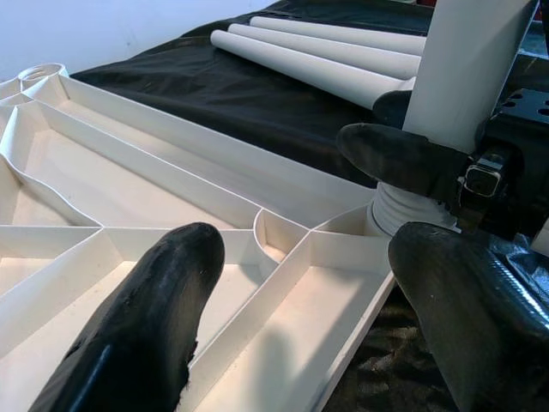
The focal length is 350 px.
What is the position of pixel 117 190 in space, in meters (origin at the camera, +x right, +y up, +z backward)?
(-0.132, 0.012, -0.283)

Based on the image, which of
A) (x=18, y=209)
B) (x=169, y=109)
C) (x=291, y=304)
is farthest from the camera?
(x=169, y=109)

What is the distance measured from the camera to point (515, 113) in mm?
140

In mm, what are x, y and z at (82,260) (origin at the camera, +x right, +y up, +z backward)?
(-122, -34, -215)

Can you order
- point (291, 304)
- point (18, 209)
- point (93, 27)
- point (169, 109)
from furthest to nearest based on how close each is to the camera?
point (93, 27) → point (169, 109) → point (18, 209) → point (291, 304)

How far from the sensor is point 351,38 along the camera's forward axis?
452 millimetres

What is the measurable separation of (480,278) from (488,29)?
0.346 ft

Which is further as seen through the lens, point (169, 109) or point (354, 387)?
point (169, 109)

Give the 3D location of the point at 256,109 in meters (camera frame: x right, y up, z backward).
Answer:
(-0.024, 0.108, -0.390)

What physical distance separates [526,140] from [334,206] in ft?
0.41

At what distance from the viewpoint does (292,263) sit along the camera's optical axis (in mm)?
202

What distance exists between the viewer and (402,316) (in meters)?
0.20

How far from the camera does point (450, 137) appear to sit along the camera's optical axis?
0.15 metres

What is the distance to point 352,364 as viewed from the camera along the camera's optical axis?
0.19m

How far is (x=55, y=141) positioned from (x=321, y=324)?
1.084ft

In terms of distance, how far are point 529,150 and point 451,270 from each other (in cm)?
9.3

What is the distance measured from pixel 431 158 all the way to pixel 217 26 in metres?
0.61

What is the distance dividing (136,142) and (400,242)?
309 mm

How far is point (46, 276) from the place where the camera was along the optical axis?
202 mm

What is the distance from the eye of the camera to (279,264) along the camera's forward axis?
19.5cm

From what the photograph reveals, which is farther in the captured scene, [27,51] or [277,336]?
[27,51]

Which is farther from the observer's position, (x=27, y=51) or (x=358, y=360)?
(x=27, y=51)

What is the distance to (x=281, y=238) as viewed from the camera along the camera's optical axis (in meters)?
0.22
